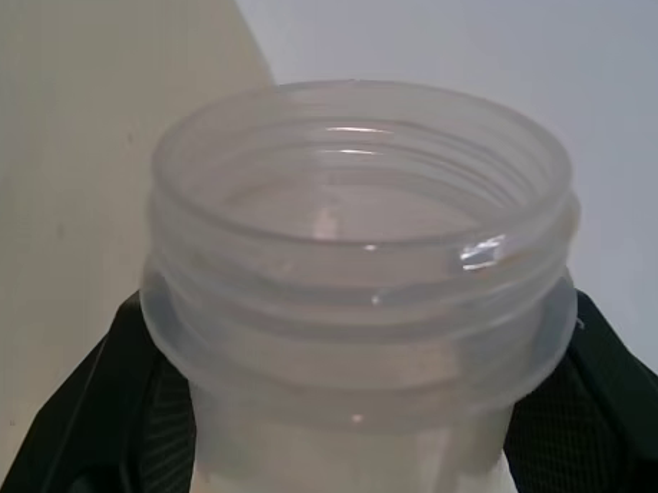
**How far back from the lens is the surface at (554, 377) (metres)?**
0.070 metres

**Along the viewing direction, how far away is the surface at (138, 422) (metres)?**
0.061 metres

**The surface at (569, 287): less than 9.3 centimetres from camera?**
yes

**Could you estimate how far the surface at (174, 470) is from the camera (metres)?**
0.074 metres

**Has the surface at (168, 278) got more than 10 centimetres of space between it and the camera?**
no

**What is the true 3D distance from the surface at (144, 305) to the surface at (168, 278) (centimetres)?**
0.4 centimetres

